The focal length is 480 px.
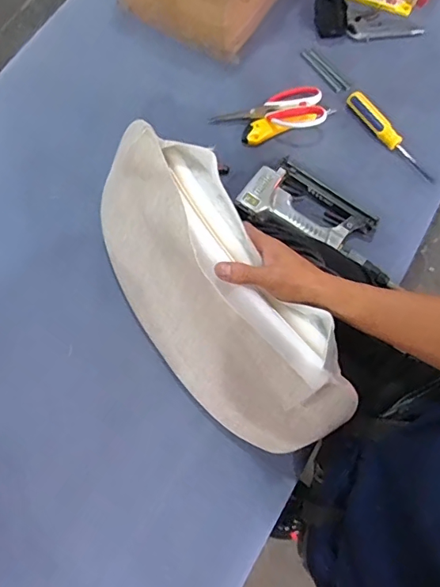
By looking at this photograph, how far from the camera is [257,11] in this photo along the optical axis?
2.614 feet

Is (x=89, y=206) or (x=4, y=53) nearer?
(x=89, y=206)

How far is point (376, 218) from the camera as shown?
2.379 ft

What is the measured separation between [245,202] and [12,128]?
0.437 metres

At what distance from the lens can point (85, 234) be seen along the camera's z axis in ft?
2.412

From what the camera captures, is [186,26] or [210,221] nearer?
[210,221]

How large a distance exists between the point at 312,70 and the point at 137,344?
1.861 feet

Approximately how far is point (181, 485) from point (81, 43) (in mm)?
731

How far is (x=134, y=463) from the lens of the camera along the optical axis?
65.2cm

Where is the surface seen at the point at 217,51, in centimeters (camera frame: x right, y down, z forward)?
(-0.5, -41.9, 82.7)

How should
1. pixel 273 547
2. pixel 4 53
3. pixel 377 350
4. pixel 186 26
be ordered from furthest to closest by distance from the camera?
1. pixel 4 53
2. pixel 273 547
3. pixel 186 26
4. pixel 377 350

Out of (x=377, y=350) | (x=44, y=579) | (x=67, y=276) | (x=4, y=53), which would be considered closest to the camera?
(x=377, y=350)

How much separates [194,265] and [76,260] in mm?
298

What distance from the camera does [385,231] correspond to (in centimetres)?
73.9

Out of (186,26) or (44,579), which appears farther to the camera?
(186,26)

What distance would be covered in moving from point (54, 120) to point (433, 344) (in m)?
0.706

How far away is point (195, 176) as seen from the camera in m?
0.577

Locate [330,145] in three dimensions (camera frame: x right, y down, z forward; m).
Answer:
(0.179, -0.240, 0.770)

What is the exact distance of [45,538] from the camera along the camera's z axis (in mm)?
609

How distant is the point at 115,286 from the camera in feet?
2.276

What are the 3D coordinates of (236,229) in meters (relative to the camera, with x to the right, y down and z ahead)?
(0.019, -0.073, 0.542)

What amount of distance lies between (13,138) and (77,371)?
43.6cm

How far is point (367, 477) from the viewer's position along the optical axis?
0.432m
